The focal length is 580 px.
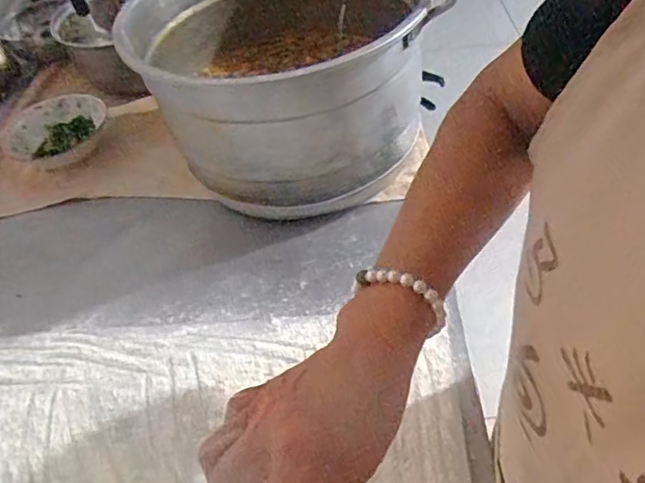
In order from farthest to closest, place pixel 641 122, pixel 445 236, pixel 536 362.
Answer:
pixel 445 236
pixel 536 362
pixel 641 122

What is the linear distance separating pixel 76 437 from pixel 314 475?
0.352 metres

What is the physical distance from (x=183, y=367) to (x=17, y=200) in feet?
1.274

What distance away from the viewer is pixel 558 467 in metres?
0.287

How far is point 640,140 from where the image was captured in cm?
21.6

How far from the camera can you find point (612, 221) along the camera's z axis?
0.224m

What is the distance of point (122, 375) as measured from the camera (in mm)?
587

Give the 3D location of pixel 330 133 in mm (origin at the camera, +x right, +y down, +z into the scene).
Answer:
(9, -113, 596)

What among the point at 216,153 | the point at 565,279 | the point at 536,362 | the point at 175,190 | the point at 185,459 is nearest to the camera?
the point at 565,279

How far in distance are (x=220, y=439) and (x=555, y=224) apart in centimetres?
19.9

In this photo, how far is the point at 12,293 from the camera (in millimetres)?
693

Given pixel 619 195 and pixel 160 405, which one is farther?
pixel 160 405

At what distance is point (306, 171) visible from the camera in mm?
625

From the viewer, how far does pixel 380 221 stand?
0.683 m

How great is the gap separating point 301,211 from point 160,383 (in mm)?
242

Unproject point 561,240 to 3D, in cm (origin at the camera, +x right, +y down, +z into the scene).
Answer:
(10.6, -0.1, 25.2)

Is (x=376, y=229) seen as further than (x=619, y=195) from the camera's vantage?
Yes

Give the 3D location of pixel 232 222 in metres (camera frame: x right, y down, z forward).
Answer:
(-0.111, -0.024, 0.720)

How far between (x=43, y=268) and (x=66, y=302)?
0.075m

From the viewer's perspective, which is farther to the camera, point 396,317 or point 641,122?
point 396,317

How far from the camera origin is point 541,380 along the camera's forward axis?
27.9 centimetres

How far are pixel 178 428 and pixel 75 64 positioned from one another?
64.6 centimetres

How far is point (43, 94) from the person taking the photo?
948 mm
